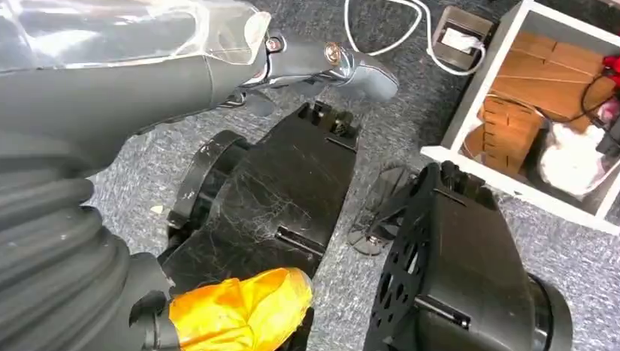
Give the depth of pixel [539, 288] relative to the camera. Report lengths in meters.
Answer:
Approximately 0.264 meters
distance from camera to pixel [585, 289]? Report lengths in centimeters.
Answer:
Approximately 70.3 centimeters
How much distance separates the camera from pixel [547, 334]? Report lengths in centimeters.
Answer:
Approximately 24.0 centimeters
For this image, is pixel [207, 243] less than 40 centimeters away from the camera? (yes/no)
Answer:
Yes
